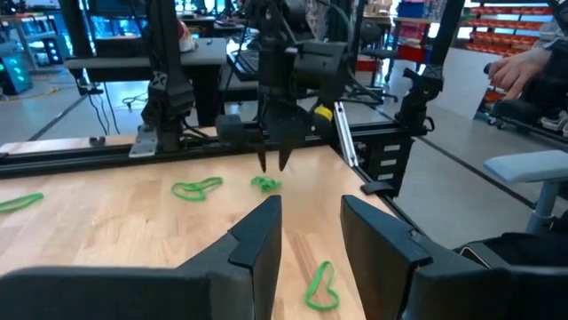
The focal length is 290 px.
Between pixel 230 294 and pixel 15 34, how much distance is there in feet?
19.324

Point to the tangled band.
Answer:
(264,185)

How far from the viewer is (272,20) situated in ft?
1.243

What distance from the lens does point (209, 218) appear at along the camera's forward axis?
0.451 meters

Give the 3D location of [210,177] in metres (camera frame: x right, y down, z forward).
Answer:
(-0.145, 0.028, 0.552)

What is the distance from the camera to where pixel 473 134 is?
9.402 feet

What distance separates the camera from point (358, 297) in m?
0.332

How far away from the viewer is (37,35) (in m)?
4.305

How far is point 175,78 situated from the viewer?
21.33 inches

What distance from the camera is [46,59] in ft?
14.925

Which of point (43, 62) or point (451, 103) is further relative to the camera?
point (43, 62)

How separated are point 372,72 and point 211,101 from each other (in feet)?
11.985

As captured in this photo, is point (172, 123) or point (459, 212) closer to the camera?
point (172, 123)

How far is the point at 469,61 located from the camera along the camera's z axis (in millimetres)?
3254

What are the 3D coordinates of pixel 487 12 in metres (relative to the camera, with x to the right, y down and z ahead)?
(2.267, -1.686, 3.202)

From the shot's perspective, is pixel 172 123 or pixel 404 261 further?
pixel 172 123

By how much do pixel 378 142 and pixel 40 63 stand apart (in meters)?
5.773

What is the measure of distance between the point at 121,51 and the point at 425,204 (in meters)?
1.789
